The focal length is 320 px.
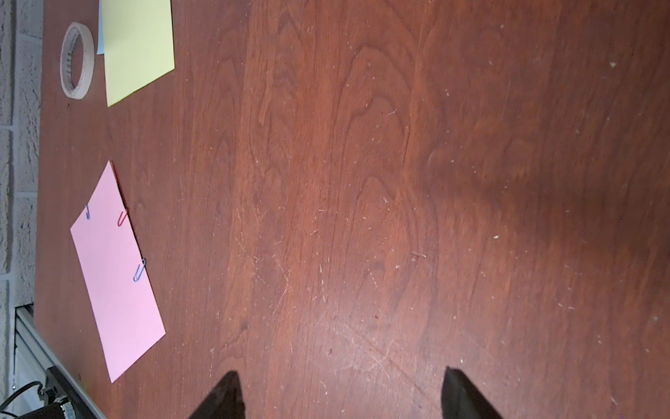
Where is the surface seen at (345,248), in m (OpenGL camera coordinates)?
(0.007, -0.023, -0.202)

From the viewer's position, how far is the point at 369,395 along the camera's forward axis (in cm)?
19.3

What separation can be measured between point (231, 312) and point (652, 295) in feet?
0.856

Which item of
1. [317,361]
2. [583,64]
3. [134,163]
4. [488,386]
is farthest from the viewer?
[134,163]

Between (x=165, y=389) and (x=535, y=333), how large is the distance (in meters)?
0.339

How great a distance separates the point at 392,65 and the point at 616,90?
4.11 inches

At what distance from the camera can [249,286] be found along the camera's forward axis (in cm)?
25.3

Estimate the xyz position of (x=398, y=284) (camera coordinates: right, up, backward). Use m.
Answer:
(0.037, -0.040, -0.181)

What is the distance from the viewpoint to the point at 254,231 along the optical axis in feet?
0.816

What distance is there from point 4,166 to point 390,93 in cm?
73.4

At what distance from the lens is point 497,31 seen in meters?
0.150

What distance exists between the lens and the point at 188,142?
0.297 meters

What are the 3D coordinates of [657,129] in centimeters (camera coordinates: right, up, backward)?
(12.6, 2.9, -11.9)

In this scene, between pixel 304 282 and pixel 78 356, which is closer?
pixel 304 282

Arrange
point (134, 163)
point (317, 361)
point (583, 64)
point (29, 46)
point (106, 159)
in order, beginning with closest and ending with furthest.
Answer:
point (583, 64)
point (317, 361)
point (134, 163)
point (106, 159)
point (29, 46)

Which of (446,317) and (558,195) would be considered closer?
(558,195)

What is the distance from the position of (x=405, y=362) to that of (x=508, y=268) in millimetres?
76

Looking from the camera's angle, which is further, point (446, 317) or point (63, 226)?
point (63, 226)

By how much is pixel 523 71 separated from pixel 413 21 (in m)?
0.065

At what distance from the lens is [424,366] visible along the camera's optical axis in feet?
0.568

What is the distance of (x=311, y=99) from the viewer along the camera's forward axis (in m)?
0.215

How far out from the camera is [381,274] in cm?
18.7

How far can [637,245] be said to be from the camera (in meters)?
0.123
